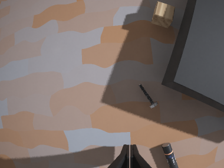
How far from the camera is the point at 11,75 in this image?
0.172m

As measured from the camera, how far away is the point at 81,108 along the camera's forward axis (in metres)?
0.158

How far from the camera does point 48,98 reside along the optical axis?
6.41 inches

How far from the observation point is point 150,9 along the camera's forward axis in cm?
15.7

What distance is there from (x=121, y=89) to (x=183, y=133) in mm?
92

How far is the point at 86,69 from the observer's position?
0.524 feet

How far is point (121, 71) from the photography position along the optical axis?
0.156m

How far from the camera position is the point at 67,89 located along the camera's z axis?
6.33 inches

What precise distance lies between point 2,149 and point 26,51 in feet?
0.546

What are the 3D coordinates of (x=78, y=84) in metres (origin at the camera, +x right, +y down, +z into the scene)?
(-0.040, 0.000, 0.160)

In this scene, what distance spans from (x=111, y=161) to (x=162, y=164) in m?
0.065

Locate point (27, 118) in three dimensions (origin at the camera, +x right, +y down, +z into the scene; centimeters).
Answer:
(-11.9, 4.3, 16.5)

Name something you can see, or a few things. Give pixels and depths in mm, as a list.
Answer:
- battery (170,158): 133 mm
- bolt (148,97): 145 mm
- cube (163,15): 133 mm

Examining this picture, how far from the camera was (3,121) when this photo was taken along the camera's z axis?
0.170 metres
